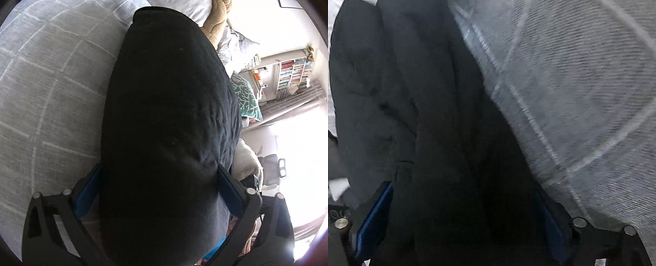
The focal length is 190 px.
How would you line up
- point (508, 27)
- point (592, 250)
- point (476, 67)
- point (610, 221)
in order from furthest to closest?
1. point (476, 67)
2. point (508, 27)
3. point (610, 221)
4. point (592, 250)

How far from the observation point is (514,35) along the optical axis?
0.340 ft

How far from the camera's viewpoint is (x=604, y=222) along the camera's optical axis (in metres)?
0.084

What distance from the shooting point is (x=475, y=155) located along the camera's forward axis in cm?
11.6

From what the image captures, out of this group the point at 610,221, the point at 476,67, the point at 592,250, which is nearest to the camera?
the point at 592,250

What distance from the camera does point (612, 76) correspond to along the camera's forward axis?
65 millimetres

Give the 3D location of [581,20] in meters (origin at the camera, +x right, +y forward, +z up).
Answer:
(0.040, 0.066, 0.047)

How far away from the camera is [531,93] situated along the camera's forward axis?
4.21 inches

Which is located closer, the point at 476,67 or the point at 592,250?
the point at 592,250

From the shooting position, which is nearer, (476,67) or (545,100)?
(545,100)

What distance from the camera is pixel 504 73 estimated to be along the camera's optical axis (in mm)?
122

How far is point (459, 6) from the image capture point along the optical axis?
5.81 inches

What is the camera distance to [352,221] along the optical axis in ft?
0.204

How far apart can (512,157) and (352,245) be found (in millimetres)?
95

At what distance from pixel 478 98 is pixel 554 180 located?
71mm

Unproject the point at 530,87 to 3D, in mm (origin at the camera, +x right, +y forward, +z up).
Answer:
(22, 107, 26)

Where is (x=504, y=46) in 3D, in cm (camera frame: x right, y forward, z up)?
(0.9, 11.5, 5.4)

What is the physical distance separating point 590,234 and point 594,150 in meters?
0.038

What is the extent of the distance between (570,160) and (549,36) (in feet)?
0.208

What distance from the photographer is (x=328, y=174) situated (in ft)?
3.335

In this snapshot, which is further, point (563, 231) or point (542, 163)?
point (542, 163)

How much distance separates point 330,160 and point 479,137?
1455 mm

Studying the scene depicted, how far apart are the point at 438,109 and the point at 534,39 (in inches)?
2.85
